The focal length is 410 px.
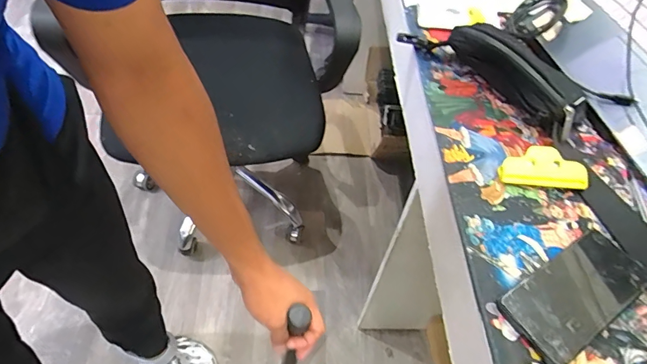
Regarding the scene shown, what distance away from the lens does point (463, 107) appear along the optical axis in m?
0.554

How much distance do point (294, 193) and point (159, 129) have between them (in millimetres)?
1013

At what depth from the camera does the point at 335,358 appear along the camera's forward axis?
1.078m

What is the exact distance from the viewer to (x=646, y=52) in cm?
52.7

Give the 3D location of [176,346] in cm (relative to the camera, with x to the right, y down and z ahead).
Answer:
(-36.5, 40.9, 101.9)

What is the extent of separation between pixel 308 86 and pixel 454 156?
0.536 metres

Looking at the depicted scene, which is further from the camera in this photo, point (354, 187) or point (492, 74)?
point (354, 187)

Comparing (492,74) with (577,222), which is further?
(492,74)

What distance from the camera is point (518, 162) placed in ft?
1.572

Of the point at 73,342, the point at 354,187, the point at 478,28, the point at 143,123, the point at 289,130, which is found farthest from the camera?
the point at 354,187

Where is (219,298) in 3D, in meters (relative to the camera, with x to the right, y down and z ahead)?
(-0.299, 0.337, 1.182)

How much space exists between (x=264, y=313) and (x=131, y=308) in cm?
37.6

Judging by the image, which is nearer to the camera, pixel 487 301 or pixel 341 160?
pixel 487 301

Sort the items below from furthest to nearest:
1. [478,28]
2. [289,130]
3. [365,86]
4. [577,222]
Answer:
[365,86] > [289,130] > [478,28] > [577,222]

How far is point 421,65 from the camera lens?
0.605m

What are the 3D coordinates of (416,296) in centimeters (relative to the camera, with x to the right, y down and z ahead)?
(23.1, 28.3, 100.1)

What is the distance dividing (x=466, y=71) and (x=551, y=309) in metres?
0.354

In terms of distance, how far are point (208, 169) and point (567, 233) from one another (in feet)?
1.278

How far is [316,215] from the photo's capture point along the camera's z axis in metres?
1.336

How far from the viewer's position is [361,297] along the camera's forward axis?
1190 mm

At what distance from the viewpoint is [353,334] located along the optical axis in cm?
112.0

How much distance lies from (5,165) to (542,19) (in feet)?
2.358

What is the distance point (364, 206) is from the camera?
4.555 feet
